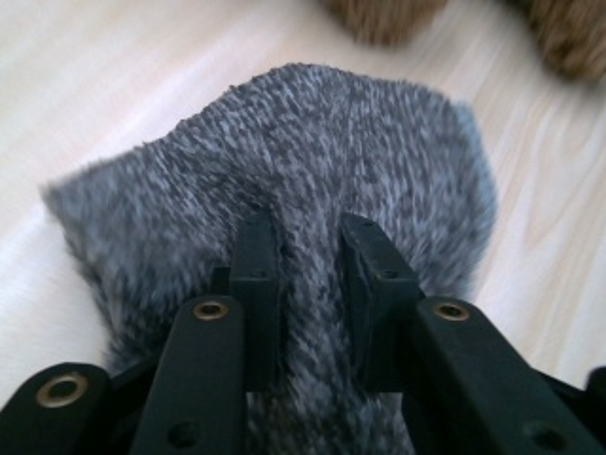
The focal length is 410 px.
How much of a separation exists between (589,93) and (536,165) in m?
0.06

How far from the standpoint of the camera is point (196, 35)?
16.5 cm

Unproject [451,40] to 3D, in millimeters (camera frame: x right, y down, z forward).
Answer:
(67, -85, 192)

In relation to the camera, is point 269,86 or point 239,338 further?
point 269,86

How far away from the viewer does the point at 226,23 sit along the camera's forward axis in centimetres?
17.1

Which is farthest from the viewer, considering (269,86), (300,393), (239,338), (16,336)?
(269,86)

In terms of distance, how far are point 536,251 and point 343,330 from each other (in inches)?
4.02

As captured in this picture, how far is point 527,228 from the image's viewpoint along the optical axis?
0.526 ft

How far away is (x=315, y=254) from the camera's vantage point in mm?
98

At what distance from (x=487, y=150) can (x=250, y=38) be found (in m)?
0.11

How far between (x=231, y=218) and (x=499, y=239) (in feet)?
0.34

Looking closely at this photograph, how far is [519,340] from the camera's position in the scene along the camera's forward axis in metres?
0.14

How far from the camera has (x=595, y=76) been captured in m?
0.20

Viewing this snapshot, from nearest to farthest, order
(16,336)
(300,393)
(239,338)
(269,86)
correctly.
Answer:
(239,338) → (300,393) → (16,336) → (269,86)

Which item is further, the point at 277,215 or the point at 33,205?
the point at 33,205

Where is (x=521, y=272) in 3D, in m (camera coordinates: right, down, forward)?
(0.077, 0.016, 0.152)

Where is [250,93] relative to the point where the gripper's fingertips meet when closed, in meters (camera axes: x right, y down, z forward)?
(-0.017, -0.051, 0.018)

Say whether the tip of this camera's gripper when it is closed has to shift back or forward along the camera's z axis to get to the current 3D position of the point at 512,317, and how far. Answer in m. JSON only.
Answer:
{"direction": "forward", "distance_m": 0.030}

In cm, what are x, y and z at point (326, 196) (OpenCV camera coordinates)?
(0.6, -0.8, 10.9)

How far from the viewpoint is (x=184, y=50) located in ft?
0.53

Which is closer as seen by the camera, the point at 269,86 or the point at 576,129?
the point at 269,86

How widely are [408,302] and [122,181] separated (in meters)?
0.08

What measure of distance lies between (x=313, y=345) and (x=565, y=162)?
148 mm

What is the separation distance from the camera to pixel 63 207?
0.10 metres

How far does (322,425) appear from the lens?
0.08m

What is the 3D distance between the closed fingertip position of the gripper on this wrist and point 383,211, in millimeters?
26

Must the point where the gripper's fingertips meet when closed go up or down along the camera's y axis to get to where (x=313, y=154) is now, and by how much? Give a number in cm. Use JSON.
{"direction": "up", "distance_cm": 2.8}
